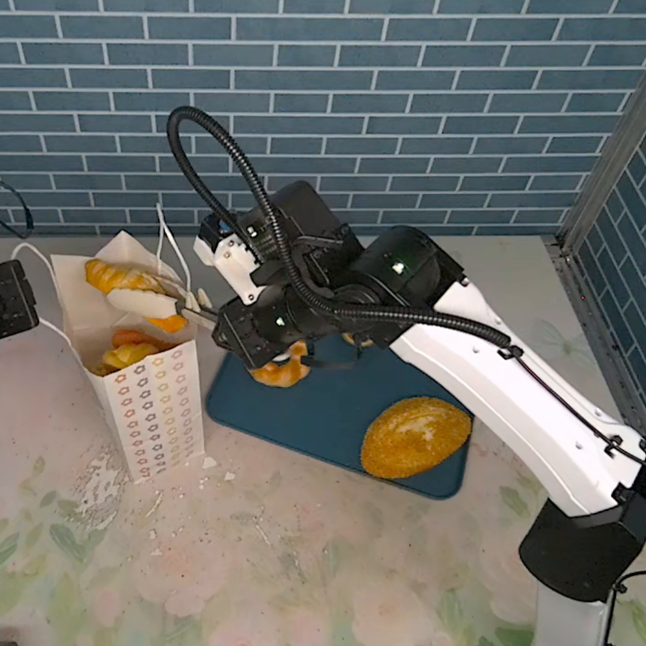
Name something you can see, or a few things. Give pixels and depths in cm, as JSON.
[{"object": "large sesame bread loaf", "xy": [410, 436], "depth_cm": 92.1}]
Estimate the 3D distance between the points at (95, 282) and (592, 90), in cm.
83.1
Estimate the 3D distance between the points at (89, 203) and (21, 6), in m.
0.38
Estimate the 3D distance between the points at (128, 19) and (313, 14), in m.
0.27
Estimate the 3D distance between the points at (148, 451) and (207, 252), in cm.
33.9
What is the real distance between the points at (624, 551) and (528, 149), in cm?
85.4
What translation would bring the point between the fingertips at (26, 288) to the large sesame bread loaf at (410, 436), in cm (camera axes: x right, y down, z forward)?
46.8, 20.1, 19.9
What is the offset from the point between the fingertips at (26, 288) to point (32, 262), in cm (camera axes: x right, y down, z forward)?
-0.5, -2.9, 3.7
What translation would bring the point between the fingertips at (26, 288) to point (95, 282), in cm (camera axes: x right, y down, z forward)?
5.6, -0.8, 8.9
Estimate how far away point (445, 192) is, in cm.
120.8
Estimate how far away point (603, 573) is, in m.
0.47
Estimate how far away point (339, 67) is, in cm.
101.3
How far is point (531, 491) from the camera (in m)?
0.93
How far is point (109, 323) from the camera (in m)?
0.97
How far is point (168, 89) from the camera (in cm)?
105.0
